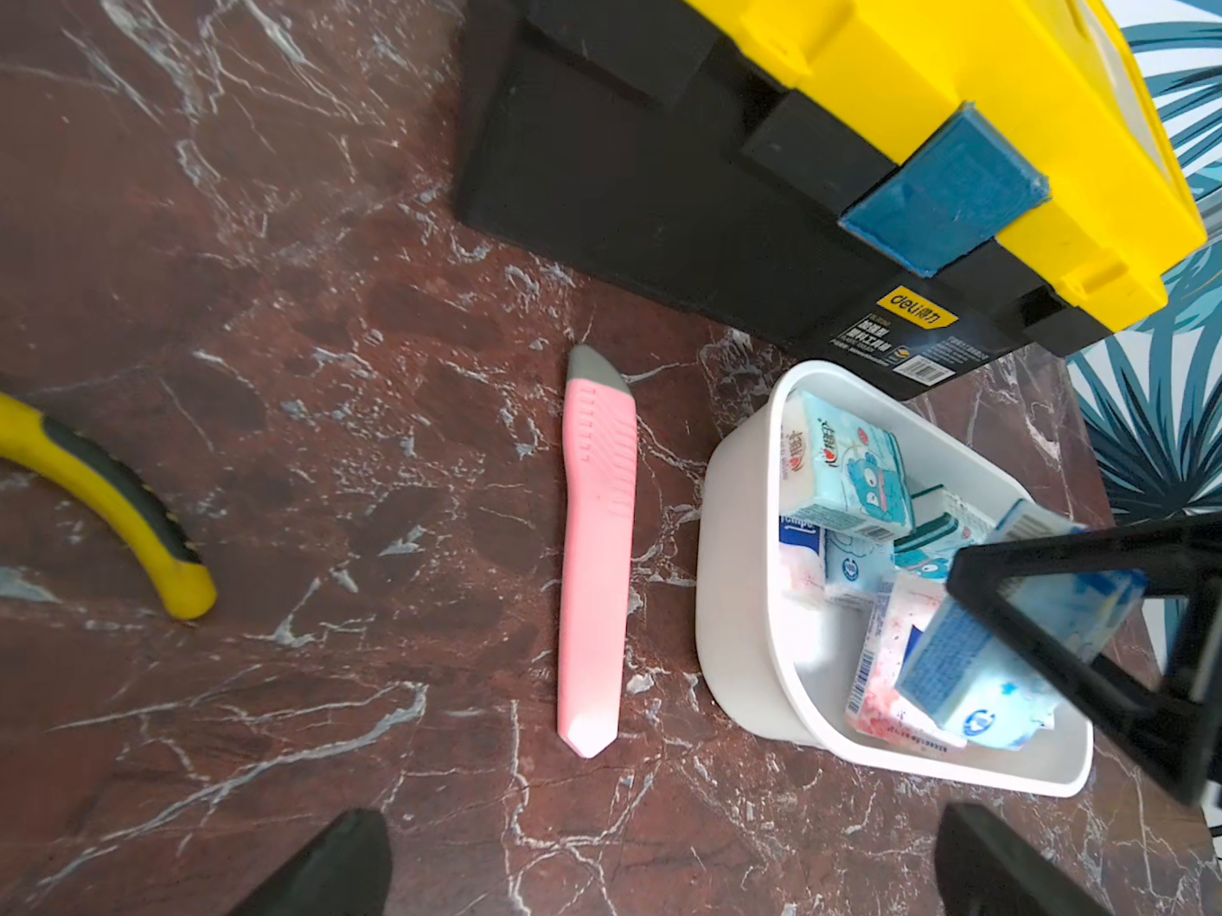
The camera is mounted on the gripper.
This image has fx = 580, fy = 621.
How long is the long pink utility knife at pixel x=591, y=559 physically (centimetres)? Number only. Answer: 15.5
Can you tell whether the long pink utility knife at pixel x=591, y=559 is broader than 4 cm? Return a boolean. Answer: False
From the light-blue tissue pack at pixel x=994, y=675, how far is the long pink utility knife at pixel x=591, y=559 (centimetres)? Number only. Answer: 15.6
